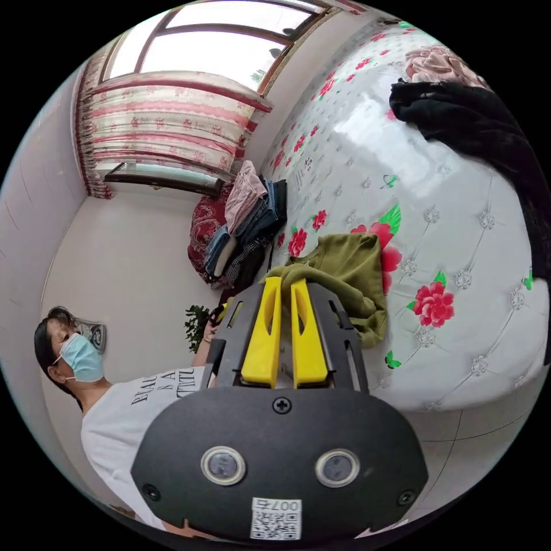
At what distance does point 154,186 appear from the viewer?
5.641 feet

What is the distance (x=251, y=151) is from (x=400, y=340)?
277.0 centimetres

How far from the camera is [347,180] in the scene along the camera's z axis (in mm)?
608

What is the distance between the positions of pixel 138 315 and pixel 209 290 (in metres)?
1.131

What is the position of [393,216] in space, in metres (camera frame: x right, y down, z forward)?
(0.365, -0.199, 0.399)

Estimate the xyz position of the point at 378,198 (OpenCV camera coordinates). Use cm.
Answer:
(36.0, -28.7, 45.5)

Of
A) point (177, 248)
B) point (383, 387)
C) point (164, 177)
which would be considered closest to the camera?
point (383, 387)

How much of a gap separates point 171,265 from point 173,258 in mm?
121

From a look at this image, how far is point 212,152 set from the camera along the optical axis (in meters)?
1.784

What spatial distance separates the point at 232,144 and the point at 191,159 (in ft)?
2.025

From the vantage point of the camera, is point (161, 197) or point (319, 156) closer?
point (319, 156)

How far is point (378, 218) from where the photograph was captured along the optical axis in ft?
1.488

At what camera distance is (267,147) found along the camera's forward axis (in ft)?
6.384

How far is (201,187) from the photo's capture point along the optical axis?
77.23 inches

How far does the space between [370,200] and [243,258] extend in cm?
115.0

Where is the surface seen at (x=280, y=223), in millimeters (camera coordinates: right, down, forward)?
(39, -435, 1183)

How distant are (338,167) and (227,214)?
3.012ft

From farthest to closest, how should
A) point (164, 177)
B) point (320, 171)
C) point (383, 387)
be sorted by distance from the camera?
1. point (164, 177)
2. point (320, 171)
3. point (383, 387)

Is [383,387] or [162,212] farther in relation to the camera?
[162,212]

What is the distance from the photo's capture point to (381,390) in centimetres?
33.1

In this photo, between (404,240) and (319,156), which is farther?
(319,156)

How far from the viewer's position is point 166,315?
1.917m

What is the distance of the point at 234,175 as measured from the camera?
2.038m
